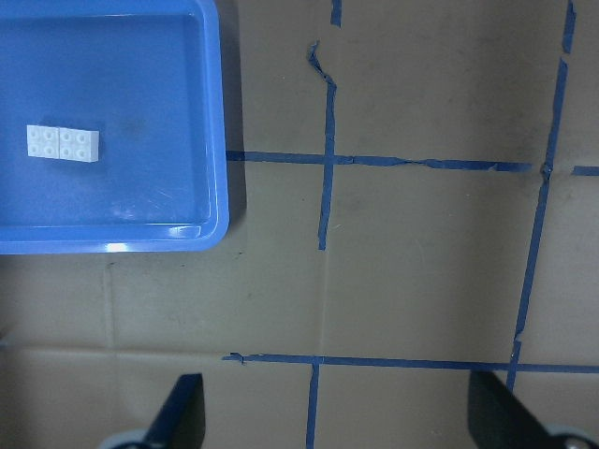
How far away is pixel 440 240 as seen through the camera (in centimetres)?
48.9

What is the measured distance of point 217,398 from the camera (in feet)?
1.755

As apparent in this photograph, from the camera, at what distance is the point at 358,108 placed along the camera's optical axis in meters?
0.456

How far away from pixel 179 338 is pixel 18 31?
37.0 cm

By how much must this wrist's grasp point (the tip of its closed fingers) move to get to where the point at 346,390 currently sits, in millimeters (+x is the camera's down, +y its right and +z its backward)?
(145, 43, -371)

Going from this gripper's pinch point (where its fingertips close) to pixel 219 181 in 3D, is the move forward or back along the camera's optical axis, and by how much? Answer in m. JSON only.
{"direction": "forward", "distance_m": 0.284}

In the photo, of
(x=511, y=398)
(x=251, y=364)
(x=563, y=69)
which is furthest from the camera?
(x=251, y=364)

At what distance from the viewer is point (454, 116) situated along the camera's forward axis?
45.8 centimetres

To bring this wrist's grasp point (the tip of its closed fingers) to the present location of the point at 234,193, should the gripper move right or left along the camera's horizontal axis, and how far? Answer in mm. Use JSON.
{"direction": "left", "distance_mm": 85}

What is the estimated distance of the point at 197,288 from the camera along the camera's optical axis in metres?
0.503

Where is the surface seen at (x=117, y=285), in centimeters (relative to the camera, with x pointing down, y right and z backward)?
(7.1, -21.2, -50.2)

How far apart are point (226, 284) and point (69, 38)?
30.5 centimetres

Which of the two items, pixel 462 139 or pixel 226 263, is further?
pixel 226 263

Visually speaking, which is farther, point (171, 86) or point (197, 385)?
point (171, 86)

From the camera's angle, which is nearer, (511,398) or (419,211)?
(511,398)

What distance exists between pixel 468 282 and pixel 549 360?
146mm

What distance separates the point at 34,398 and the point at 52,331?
0.097 meters

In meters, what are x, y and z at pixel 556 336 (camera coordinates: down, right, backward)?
(0.133, 0.303, -0.515)

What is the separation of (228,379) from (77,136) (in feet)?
1.061

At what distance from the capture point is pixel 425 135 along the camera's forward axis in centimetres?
46.3

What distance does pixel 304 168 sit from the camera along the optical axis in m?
0.471

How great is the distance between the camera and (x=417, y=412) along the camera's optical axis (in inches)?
21.16

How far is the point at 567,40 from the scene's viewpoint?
1.447 ft

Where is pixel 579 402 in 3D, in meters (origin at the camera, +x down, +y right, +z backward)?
(0.221, 0.345, -0.536)

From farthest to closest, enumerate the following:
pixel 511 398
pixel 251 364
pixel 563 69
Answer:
pixel 251 364 → pixel 563 69 → pixel 511 398

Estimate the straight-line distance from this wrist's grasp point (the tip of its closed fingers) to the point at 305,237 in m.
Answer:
0.331

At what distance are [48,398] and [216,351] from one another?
222 millimetres
